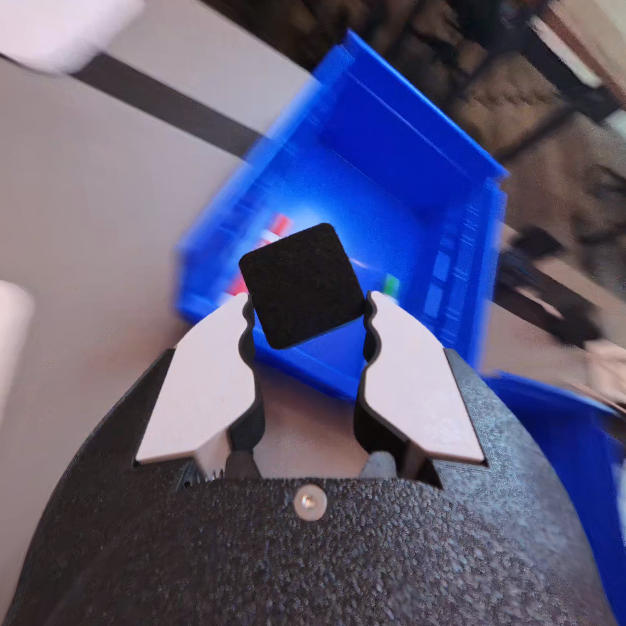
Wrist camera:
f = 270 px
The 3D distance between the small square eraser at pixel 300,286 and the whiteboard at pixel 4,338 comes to 20.1 cm.
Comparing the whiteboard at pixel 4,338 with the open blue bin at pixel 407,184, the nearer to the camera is the whiteboard.
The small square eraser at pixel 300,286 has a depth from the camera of 13.1 cm.
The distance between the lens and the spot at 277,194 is 29.1 cm.
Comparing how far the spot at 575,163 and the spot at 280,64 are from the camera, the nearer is the spot at 280,64.
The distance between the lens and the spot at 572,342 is 50.6 cm.
